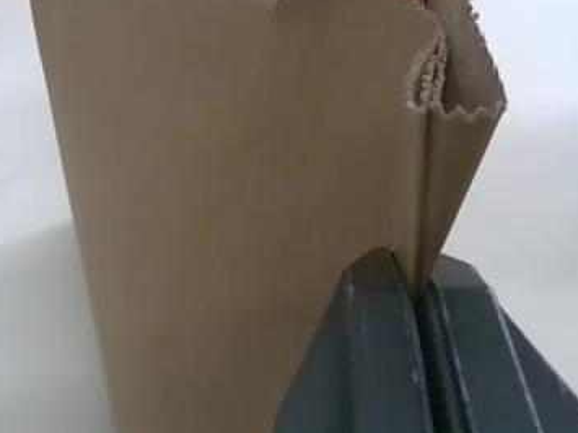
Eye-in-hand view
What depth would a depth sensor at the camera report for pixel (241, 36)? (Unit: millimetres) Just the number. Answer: 104
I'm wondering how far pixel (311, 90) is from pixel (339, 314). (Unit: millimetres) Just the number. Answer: 37
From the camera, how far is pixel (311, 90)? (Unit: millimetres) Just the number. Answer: 94
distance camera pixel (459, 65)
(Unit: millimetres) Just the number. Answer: 78
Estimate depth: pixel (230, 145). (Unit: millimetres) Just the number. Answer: 111
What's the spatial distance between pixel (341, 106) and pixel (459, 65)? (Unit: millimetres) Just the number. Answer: 19
